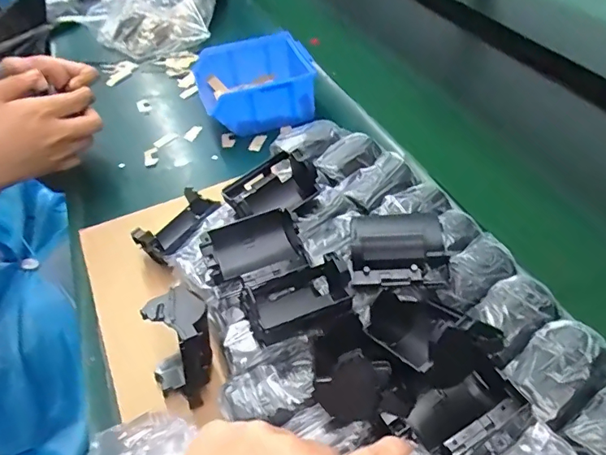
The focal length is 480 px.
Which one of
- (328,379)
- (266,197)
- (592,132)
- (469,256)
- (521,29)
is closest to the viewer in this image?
(328,379)

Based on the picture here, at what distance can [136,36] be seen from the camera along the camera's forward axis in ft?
2.417

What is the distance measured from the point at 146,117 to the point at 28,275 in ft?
0.796

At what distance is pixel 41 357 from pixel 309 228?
0.402 meters

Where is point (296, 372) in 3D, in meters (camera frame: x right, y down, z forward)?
(-0.004, 0.092, 0.302)

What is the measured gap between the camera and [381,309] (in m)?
0.318

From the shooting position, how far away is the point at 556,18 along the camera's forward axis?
1.020 m

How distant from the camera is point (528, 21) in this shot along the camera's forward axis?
3.598ft

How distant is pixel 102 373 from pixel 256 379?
141 millimetres

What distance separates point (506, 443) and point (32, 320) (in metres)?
0.535

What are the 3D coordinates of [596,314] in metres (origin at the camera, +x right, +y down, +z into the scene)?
(0.364, 0.108, 0.590)

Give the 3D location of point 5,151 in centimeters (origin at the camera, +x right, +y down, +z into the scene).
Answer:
(-27.8, -7.1, 44.5)

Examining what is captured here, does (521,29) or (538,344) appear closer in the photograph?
(538,344)

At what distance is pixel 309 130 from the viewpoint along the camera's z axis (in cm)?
47.8

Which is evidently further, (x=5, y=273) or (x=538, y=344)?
(x=5, y=273)

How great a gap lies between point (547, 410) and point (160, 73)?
66.3cm

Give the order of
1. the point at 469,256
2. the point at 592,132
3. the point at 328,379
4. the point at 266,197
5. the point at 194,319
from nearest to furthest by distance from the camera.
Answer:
the point at 328,379, the point at 194,319, the point at 469,256, the point at 266,197, the point at 592,132

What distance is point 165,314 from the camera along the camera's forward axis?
12.17 inches

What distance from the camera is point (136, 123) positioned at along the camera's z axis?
23.50 inches

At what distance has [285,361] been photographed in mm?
312

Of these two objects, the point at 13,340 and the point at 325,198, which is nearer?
the point at 325,198

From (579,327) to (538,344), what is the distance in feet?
0.104

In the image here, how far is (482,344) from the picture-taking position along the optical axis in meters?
0.259
